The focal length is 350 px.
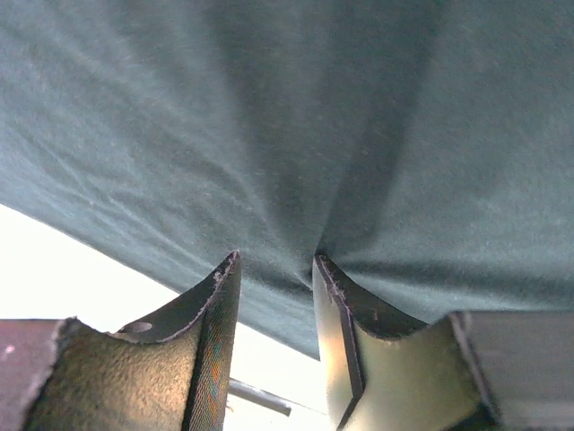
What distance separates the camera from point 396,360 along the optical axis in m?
0.049

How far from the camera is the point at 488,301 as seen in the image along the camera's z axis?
118 mm

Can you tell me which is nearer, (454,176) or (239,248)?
(454,176)

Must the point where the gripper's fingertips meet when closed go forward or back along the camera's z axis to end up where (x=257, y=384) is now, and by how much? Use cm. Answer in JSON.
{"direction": "forward", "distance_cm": 17.5}

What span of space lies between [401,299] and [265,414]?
0.937 ft

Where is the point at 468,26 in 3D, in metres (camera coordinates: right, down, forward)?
(0.034, -0.036, 0.065)

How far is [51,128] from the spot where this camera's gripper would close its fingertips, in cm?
11.4

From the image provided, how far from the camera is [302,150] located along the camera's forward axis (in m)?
0.102

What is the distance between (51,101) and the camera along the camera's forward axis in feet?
0.447

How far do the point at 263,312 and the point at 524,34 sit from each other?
17.1 cm

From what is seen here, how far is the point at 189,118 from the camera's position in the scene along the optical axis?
0.368 ft

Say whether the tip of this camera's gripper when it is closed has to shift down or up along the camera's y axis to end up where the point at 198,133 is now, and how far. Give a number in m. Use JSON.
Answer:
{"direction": "up", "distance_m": 0.046}

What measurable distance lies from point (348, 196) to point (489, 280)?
0.052 meters

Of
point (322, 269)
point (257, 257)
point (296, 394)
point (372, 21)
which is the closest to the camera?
point (372, 21)

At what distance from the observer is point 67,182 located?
18.2 cm

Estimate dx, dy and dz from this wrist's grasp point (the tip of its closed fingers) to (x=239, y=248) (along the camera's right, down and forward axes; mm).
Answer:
(-18, -5, 7)

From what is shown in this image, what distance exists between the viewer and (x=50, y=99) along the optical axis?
13.5cm

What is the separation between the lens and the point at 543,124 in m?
0.072

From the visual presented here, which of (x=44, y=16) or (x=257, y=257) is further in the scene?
(x=257, y=257)

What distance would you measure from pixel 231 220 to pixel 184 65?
0.207 ft

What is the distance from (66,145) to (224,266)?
0.095 metres

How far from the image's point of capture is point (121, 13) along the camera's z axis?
9.3cm

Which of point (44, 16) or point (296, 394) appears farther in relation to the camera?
point (296, 394)

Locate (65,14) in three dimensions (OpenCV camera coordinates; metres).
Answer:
(-0.065, -0.059, 0.102)

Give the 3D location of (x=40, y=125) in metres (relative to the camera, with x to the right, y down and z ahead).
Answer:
(-0.108, -0.040, 0.152)

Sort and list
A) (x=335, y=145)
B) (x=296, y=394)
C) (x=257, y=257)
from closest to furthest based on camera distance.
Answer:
(x=335, y=145), (x=257, y=257), (x=296, y=394)

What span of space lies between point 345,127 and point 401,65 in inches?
0.82
